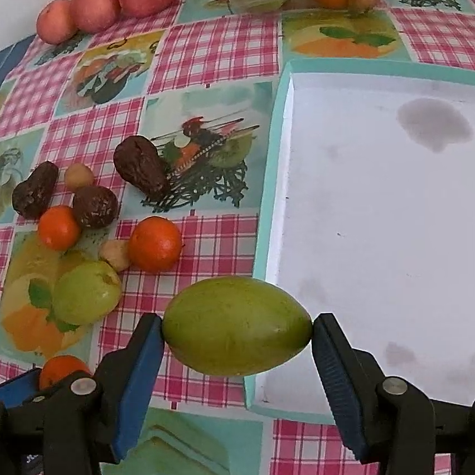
Trimming a strip off just one side edge, which side, left or right, would you crop to cut out the green fruit near (231,324) but keep the orange near (154,243)?
Answer: right
With pixel x growing to the right, is the x of the green fruit near (231,324) minus the x of the orange near (154,243) positive or negative?
Answer: positive
Suppose a depth sensor's output is colored so far things are bright and near things are dark. Which of the orange near (154,243) or the green fruit near (231,324) shows up brighter?
Answer: the orange
